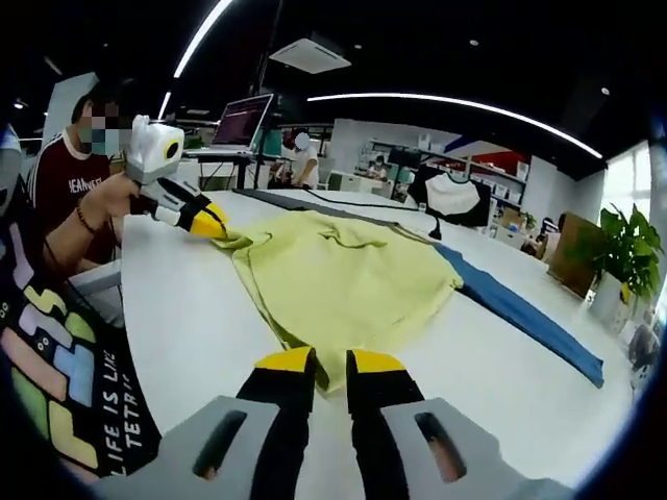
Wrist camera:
How do point column 177, row 400 and point column 477, row 316 compare, which is closer to the camera? Reply in plain English. -> The closer one is point column 177, row 400.
How do point column 281, row 93 and point column 309, row 72 compare, which is closer to the camera? Reply in plain English. -> The closer one is point column 281, row 93.
How do point column 263, row 242 and point column 411, row 95 compare, which is closer to the camera? Reply in plain English. -> The closer one is point column 263, row 242.
camera to point column 344, row 220 distance pls
Give it in m. Reply in plain English. -> Roughly 0.467 meters from the viewpoint.
